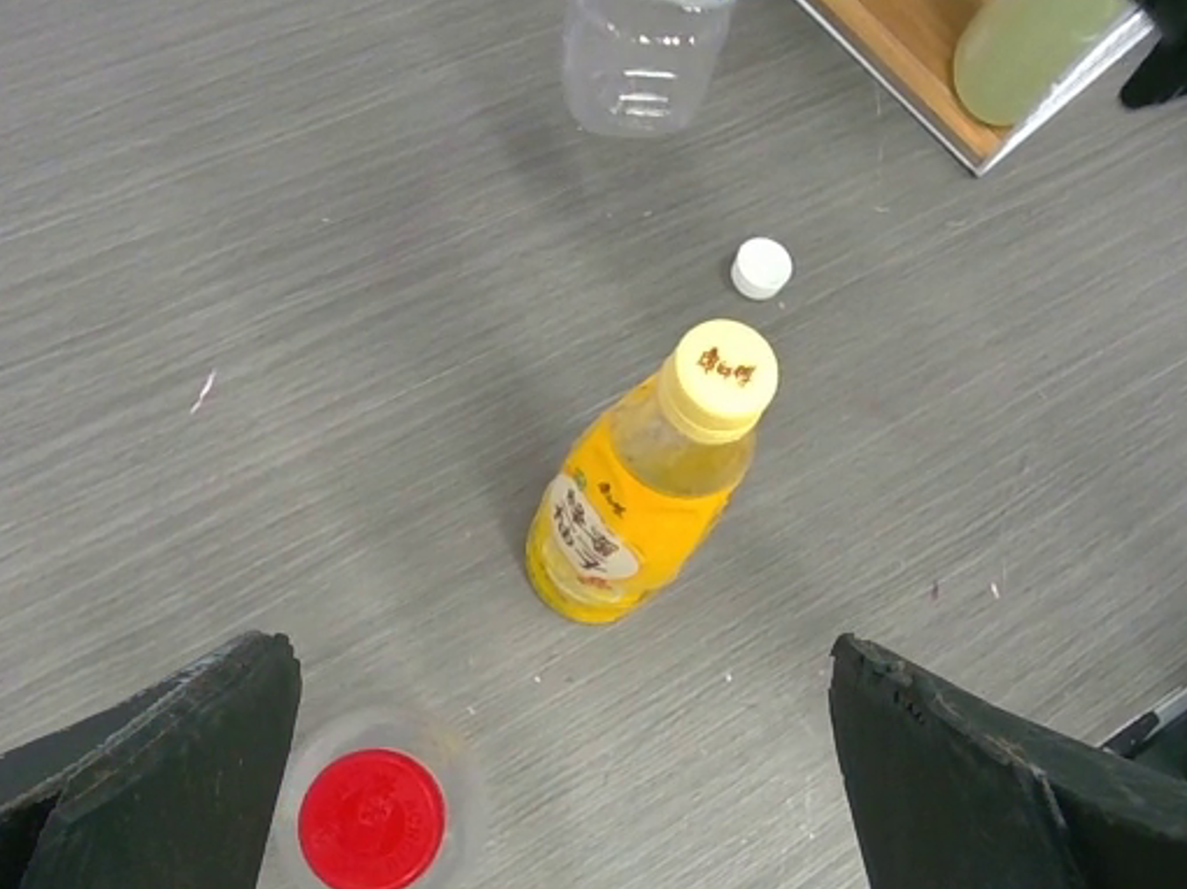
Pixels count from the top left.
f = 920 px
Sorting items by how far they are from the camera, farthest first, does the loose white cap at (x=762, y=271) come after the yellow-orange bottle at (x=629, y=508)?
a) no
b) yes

a) no

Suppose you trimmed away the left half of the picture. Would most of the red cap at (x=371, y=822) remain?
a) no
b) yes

a) no

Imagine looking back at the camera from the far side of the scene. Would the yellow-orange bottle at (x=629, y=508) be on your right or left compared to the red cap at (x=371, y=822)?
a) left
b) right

a) left

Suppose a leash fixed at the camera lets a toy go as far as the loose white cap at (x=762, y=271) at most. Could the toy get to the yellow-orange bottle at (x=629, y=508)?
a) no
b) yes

b) yes

